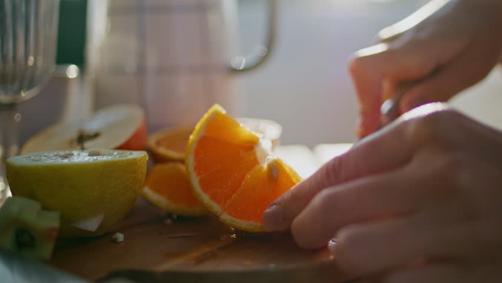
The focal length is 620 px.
(1) Looking at this photo, is the apple half at column 95, row 131 or the halved lemon at column 81, row 185 farther from where the picture was taken?
Solution: The apple half.
(2) What's the distance to the point at column 484, row 209 from the camera position?
Solution: 8.8 inches.
(3) how far away is the point at column 101, row 197 from the camera in this shot
Solution: 10.9 inches.
(4) Is the point at column 129, row 174 or is the point at column 196, row 65 the farther one from the camera?
Solution: The point at column 196, row 65.
(5) If you measured straight from the apple half at column 95, row 131 to the halved lemon at column 81, row 185 with a ruler, what would you get?
Solution: 4.3 inches.
(6) Measure how far the point at column 484, row 209 and the point at column 129, row 174 are from each other.
Solution: 6.0 inches.
